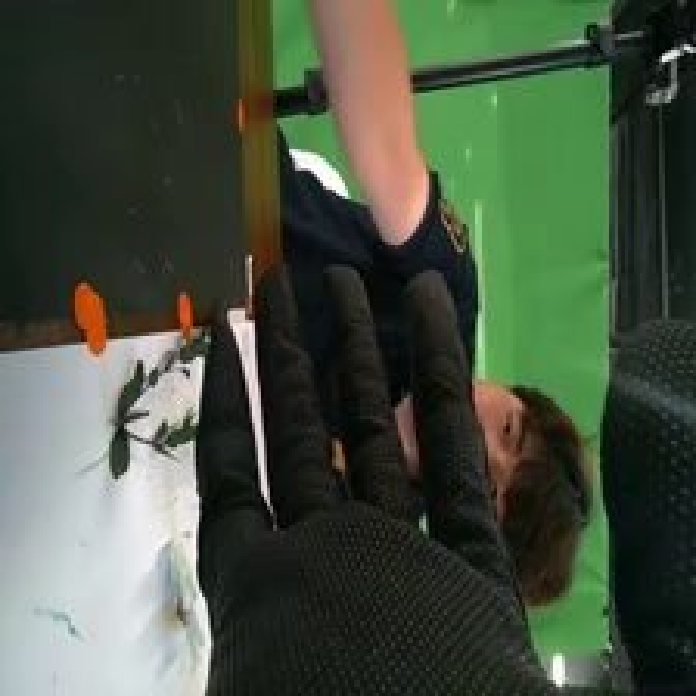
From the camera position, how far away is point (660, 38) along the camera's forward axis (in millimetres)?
468

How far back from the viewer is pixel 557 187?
52.05 inches

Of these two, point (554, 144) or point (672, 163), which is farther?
point (672, 163)

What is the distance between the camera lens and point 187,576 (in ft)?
0.763

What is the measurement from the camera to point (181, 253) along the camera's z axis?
25.4cm

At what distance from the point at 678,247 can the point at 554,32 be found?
161.1 centimetres

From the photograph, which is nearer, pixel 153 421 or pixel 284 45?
pixel 153 421

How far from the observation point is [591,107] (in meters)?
1.313

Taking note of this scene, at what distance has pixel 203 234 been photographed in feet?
0.943

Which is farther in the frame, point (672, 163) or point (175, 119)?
point (672, 163)

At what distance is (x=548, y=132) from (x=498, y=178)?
21.0cm

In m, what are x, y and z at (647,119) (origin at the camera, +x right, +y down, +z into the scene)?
(1.979, -0.850, 2.324)

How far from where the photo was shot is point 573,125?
1.318 m

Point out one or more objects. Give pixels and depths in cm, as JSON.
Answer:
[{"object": "leafy sprig", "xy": [119, 452], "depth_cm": 19.0}]

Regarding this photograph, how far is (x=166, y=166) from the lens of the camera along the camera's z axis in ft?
0.784

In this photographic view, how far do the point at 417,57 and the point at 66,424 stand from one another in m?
1.380

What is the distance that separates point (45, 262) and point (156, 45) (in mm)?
124

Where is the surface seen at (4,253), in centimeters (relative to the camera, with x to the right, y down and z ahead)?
(-13.5, -2.0, 13.6)
